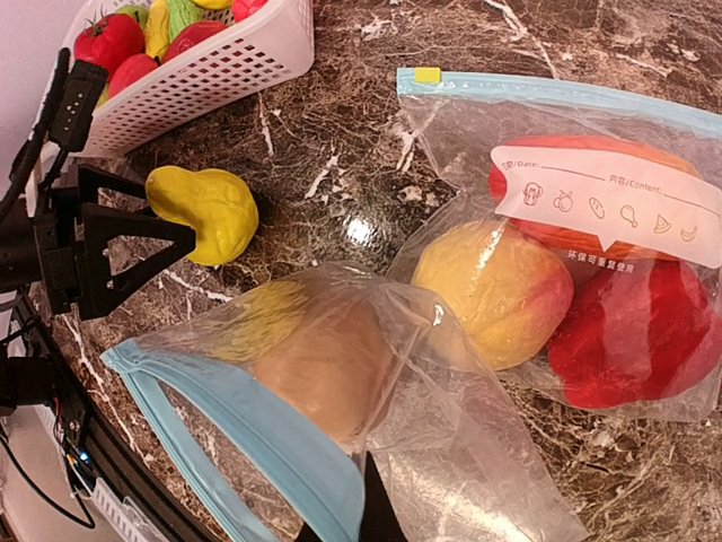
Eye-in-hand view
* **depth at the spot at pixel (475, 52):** 24.9 centimetres
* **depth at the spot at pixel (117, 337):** 34.9 centimetres
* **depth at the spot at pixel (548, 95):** 16.8 centimetres
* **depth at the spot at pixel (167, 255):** 22.4 centimetres
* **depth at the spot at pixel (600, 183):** 12.6 centimetres
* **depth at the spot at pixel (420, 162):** 25.4 centimetres
